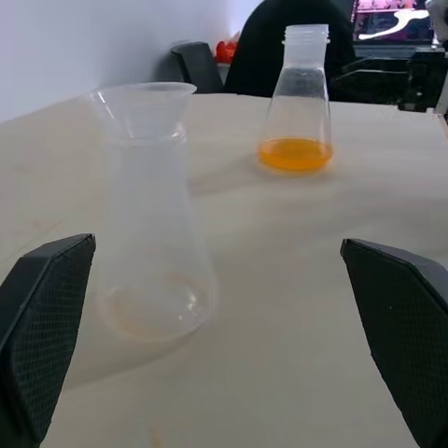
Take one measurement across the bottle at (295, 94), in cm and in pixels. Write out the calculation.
Real size ≈ 15.7 cm
Opposite edges: (295, 26), (295, 171)
Apparent size = 171 - 26 = 145 px
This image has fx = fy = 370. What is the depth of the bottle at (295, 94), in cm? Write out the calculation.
Distance = focal length × real size / apparent size = 370 × 15.7 / 145 = 40.1 cm
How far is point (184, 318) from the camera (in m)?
0.247
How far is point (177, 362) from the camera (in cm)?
22.0
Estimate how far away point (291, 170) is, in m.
0.451
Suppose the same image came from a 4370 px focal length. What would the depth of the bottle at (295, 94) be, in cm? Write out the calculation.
Distance = focal length × real size / apparent size = 4370 × 15.7 / 145 = 473.2 cm
